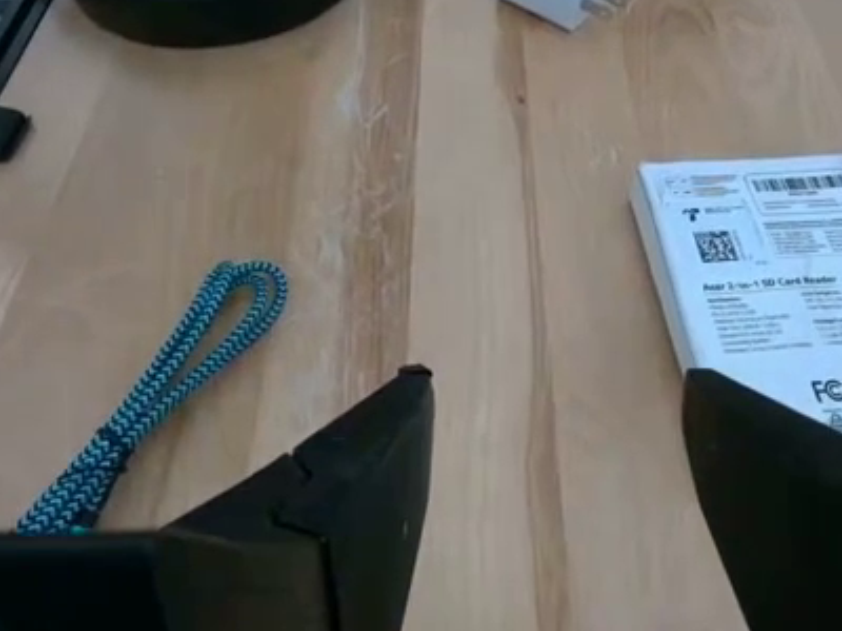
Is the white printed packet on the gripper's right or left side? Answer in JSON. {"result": "right"}
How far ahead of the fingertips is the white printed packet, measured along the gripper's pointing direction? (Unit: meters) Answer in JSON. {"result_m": 0.107}
